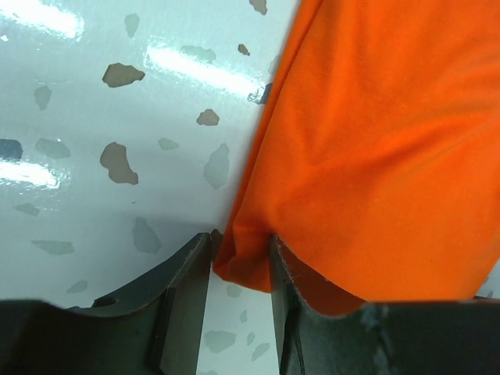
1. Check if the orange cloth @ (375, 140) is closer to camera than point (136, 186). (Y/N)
N
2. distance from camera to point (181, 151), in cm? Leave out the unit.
13.6
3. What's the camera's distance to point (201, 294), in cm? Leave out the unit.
11.6
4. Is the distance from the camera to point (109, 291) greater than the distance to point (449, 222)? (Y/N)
N
